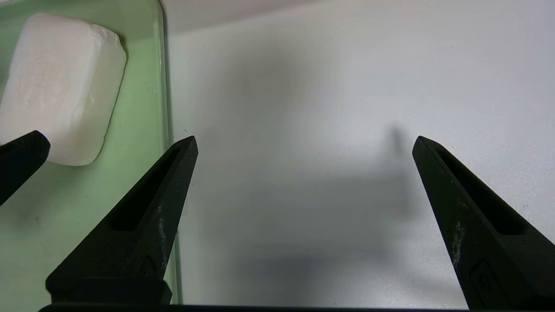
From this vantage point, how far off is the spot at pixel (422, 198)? 14.8 cm
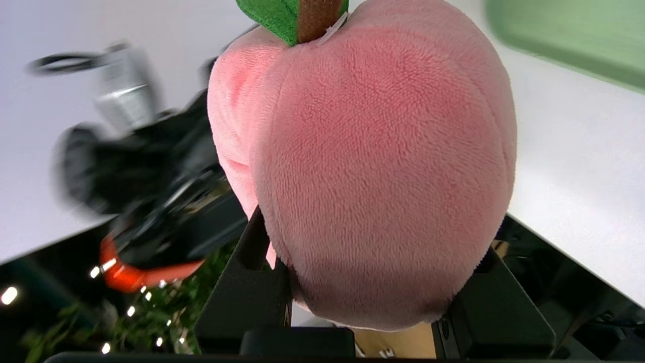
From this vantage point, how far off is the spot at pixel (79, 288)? 189.0 cm
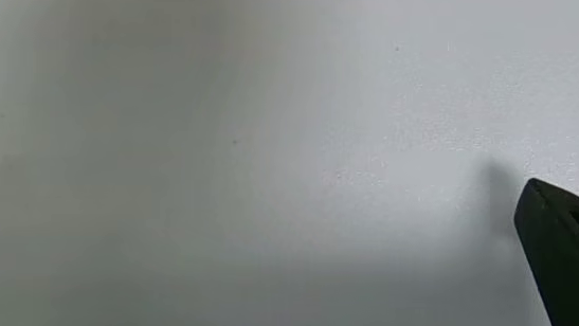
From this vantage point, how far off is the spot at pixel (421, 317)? 14.7 cm
